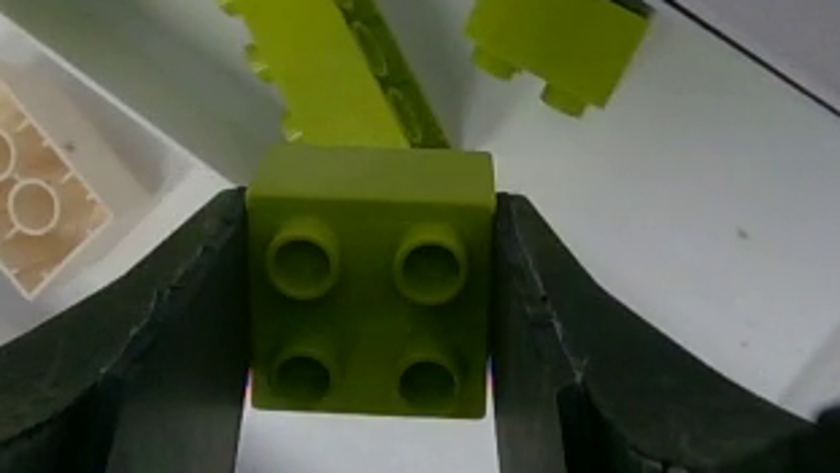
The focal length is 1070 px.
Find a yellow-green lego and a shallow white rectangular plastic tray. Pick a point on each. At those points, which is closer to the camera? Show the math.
Yellow-green lego: at (368, 236), depth ≈ 13.2 cm
Shallow white rectangular plastic tray: at (722, 201), depth ≈ 23.1 cm
Compare the depths: 13.2 < 23.1
Closer: yellow-green lego
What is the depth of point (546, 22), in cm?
20.4
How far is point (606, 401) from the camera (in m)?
0.078
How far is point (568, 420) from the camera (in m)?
0.073
